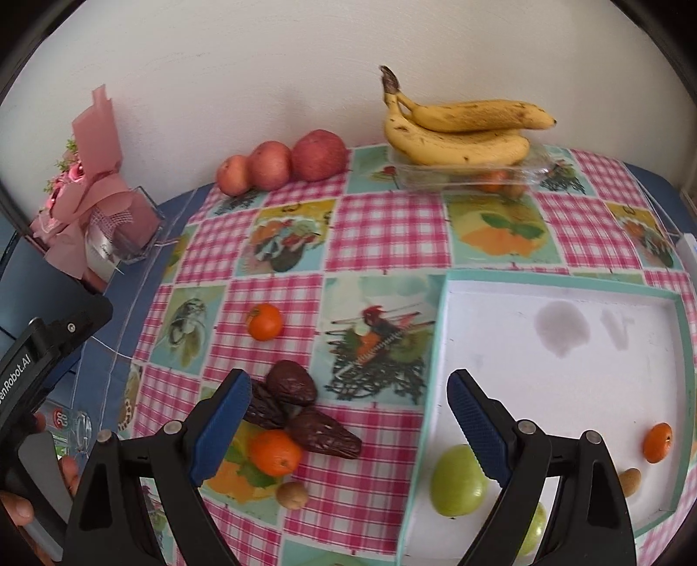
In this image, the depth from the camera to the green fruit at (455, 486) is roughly 4.6 inches.
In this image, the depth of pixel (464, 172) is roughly 8.4 inches.
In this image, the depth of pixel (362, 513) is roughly 5.9 inches.
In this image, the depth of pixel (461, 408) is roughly 3.6 inches.
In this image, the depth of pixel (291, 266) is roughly 10.8 inches.
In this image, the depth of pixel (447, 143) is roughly 8.5 inches.
